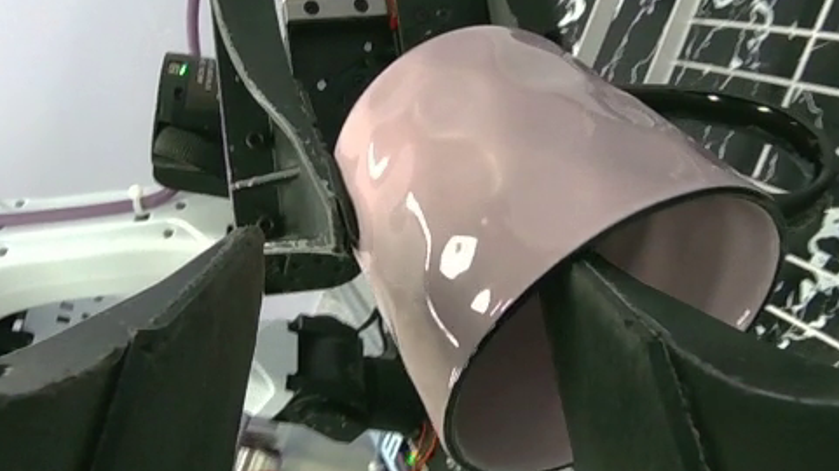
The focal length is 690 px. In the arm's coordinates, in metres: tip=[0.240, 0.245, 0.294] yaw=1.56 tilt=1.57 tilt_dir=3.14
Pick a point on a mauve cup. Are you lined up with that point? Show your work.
Mauve cup: pixel (492, 157)
Where the gripper would land if lowered vertically: (403, 243)
Offset right in the image ≈ 0.026 m
Offset up in the image ≈ 0.008 m
Image right, in the arm's axes = (cos(yaw), sin(yaw)) = (cos(1.56), sin(1.56)) = (0.011, 1.000)
Image up, in the arm's axes = (-sin(yaw), cos(yaw)) = (-1.000, 0.011)
Move = offset right × image right + offset up × image up = 0.026 × (0.011, 1.000) + 0.008 × (-1.000, 0.011) = (-0.008, 0.026) m
Goal = tip + move = (0.240, 0.245) + (-0.008, 0.026) = (0.232, 0.271) m
Distance to move = √((-0.008)² + 0.026²) = 0.027 m
Lined up (within 0.02 m)? 0.027 ≥ 0.02, so no
